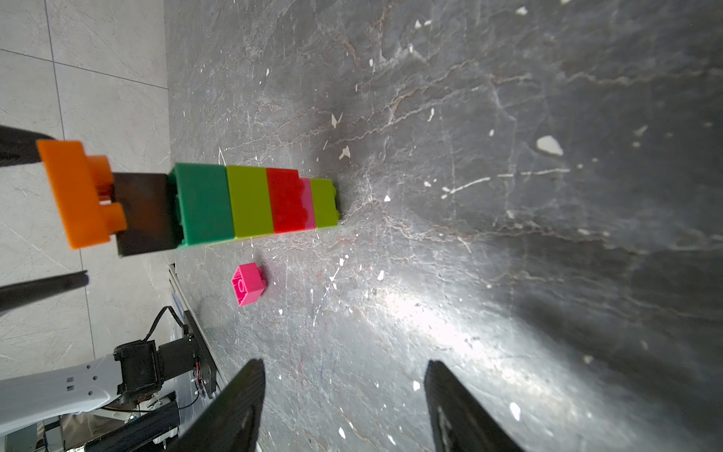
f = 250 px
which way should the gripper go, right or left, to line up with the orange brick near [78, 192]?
Left
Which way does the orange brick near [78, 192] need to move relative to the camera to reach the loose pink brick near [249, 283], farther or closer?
Farther
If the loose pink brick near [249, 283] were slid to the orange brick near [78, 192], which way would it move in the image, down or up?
Up
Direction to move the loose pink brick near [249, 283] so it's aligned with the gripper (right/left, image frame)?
Right
